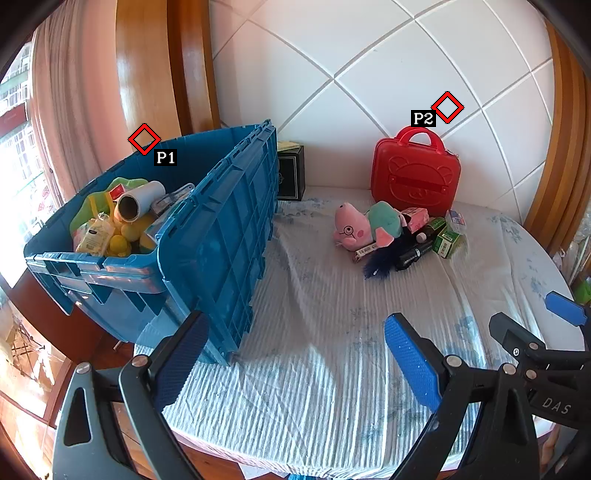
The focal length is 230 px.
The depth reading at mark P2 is 55.5 centimeters.
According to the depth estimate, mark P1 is 61.6 centimeters from the camera.
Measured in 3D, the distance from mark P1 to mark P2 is 109.7 centimeters.
